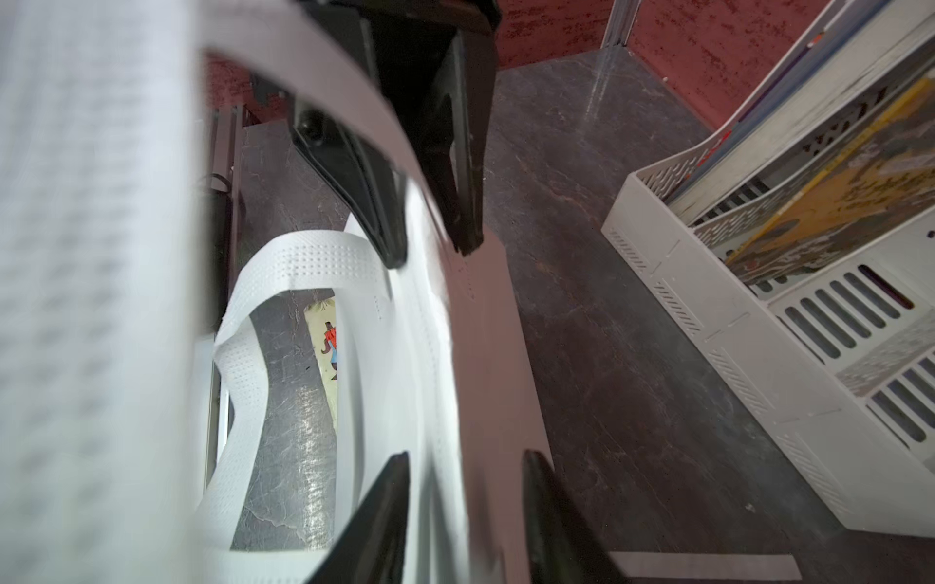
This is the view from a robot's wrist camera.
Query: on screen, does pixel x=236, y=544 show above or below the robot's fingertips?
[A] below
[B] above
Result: A
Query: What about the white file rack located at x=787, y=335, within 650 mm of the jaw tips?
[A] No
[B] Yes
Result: B
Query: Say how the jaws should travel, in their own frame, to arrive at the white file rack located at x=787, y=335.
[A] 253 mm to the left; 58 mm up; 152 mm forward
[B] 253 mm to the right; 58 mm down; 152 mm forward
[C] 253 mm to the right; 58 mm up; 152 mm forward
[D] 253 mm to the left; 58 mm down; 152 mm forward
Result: B
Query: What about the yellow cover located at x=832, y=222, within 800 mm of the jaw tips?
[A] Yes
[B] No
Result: A
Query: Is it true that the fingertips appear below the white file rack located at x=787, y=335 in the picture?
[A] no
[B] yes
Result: B
